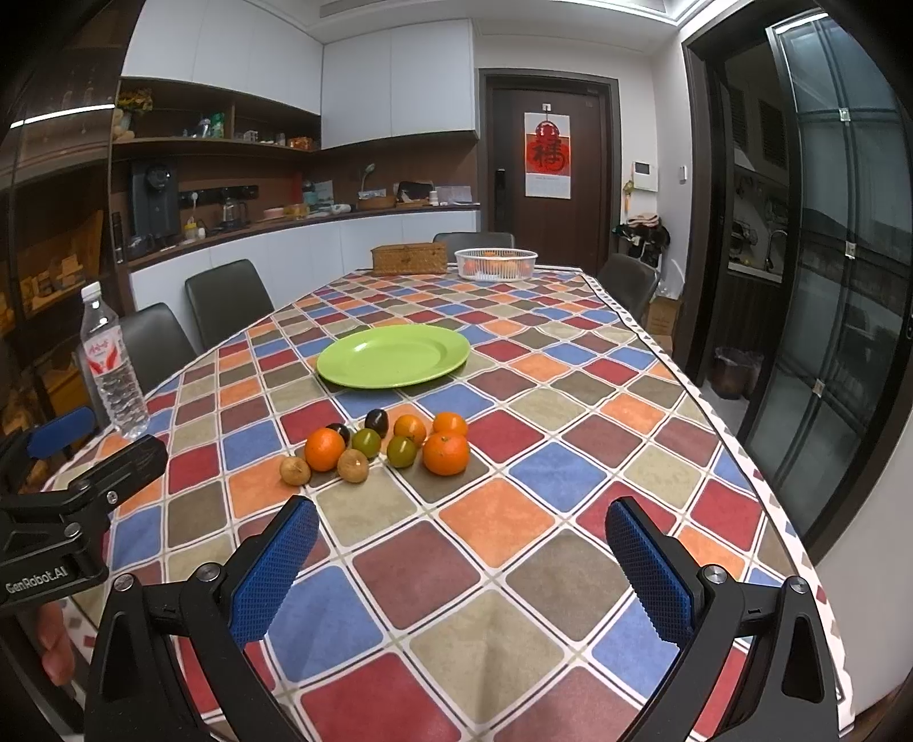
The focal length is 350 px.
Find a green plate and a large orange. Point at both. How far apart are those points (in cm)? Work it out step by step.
Green plate: at (398, 354), depth ≈ 52.8 cm
Large orange: at (324, 444), depth ≈ 29.2 cm
Gap across the image ≈ 10.7 cm
Depth gap = 52.8 − 29.2 = 23.6 cm
Total distance = √(gap across the image² + depth gap²) = √(10.7² + 23.6²) = 25.9 cm
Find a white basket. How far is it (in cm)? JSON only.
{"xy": [477, 263], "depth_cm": 97.6}
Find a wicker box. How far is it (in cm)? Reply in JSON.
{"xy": [420, 256], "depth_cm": 112.3}
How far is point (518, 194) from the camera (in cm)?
227.0
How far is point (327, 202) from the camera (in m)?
2.229
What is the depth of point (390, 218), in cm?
203.1
